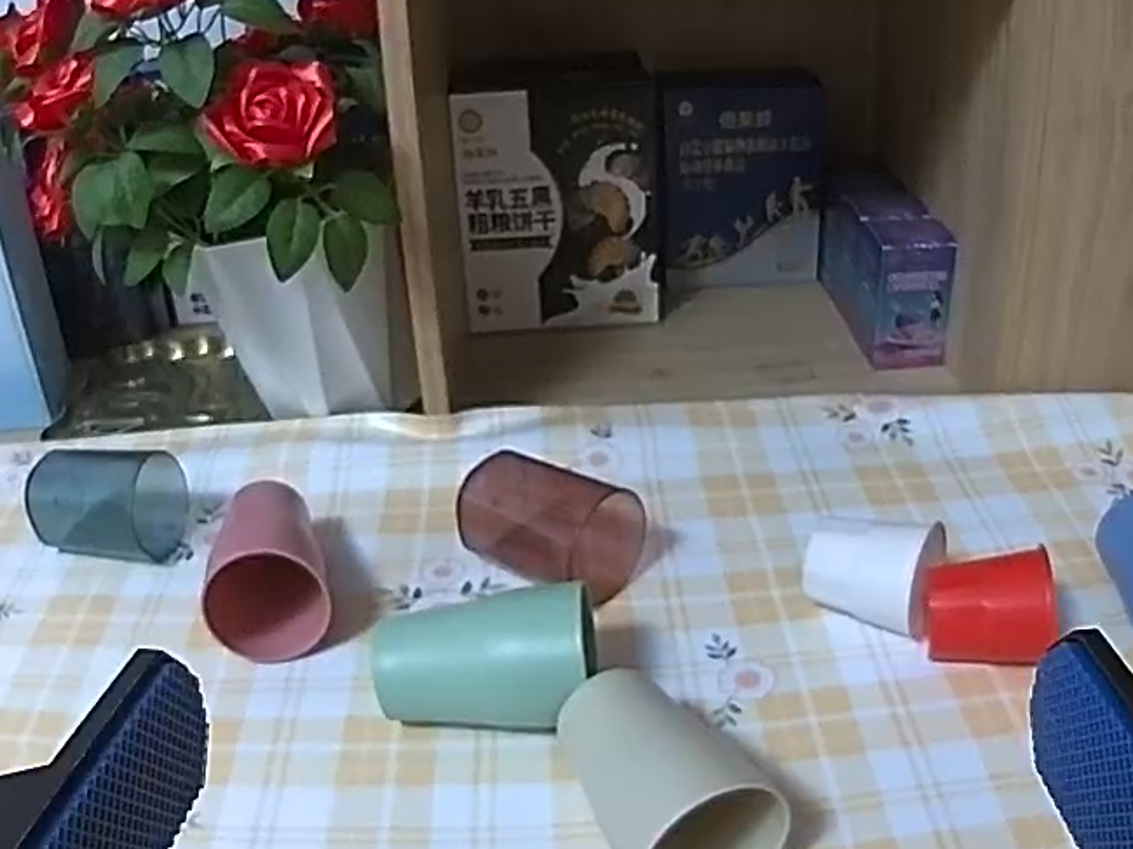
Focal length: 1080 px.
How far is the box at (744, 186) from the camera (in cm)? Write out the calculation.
Actual span: about 19.6 cm
Edge pixels: (740, 73), (749, 285)
Span in the image = sqrt((749 - 740)^2 + (285 - 73)^2) = 212 px
Depth = focal length * actual span / span in the image = 1080 * 19.6 / 212 = 99.8 cm
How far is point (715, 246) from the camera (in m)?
0.973
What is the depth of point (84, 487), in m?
0.591
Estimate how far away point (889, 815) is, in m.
0.439
